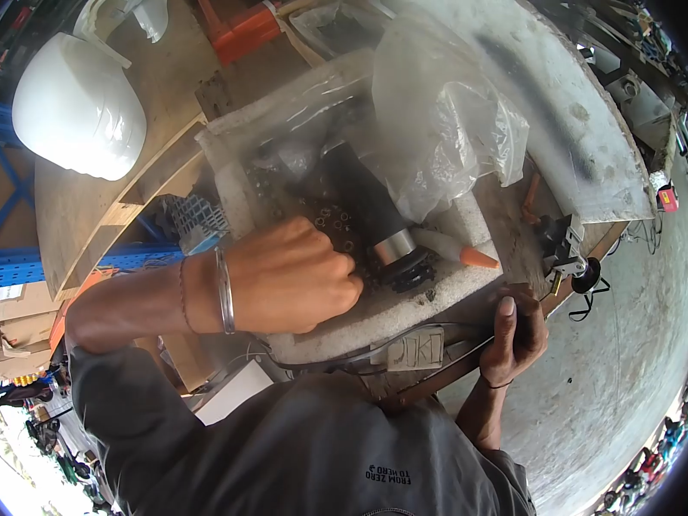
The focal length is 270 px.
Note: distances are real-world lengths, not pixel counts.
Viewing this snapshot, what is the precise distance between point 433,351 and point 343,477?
15.7 cm

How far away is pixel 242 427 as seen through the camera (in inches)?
9.03

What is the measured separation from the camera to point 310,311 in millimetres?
170

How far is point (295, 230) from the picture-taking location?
7.04 inches

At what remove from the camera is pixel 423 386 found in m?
0.303

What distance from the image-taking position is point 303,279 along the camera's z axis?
0.163 metres

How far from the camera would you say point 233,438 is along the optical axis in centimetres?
20.6

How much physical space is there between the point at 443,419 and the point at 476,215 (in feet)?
0.925

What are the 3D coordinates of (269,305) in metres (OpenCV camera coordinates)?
(-0.045, 0.029, 0.156)

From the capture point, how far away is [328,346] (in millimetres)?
205

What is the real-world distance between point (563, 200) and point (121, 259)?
1493 mm

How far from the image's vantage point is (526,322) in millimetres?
206

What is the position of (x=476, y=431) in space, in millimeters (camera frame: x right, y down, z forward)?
(217, 275, 316)

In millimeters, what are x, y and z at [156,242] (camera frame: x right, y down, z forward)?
(-1135, -96, 1316)

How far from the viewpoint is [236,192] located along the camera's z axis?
0.207m
